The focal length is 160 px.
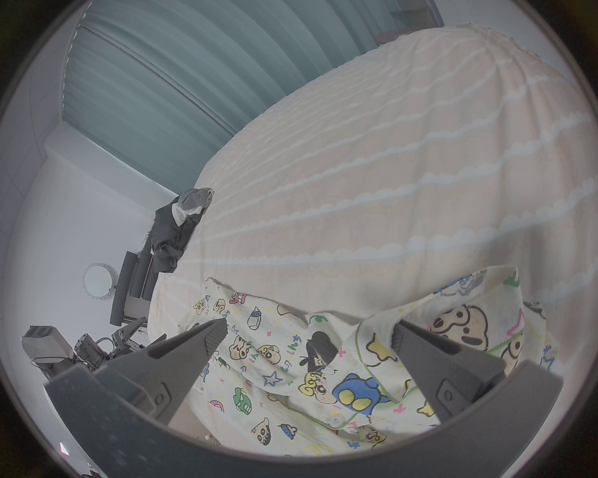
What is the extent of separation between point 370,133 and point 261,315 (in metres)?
0.358

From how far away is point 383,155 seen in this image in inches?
8.30

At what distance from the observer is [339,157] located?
0.885 feet

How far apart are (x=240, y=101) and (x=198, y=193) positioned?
994 mm

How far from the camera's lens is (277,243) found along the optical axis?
0.274 meters

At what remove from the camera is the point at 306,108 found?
48.6cm

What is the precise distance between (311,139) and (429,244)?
346mm

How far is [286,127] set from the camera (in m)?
0.501

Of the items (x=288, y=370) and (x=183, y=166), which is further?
(x=183, y=166)

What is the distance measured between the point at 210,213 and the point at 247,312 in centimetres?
47.8

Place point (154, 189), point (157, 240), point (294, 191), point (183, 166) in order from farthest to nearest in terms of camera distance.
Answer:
1. point (154, 189)
2. point (183, 166)
3. point (157, 240)
4. point (294, 191)

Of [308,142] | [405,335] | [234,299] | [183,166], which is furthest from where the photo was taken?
[183,166]

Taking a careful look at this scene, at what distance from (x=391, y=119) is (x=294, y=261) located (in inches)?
12.07

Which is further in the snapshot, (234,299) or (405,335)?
(234,299)

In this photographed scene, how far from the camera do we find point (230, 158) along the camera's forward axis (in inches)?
29.73

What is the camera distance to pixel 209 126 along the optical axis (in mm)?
1203

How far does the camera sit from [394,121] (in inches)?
8.64

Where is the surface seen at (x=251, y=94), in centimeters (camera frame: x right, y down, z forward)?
(-36.5, -112.6, 96.4)

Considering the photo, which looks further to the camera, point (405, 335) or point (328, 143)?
point (328, 143)

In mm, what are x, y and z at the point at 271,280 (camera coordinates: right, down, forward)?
(-43, 65, 248)

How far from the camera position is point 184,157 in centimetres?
153.4

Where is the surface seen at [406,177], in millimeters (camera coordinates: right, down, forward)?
(139, -79, 176)

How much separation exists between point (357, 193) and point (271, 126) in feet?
1.995
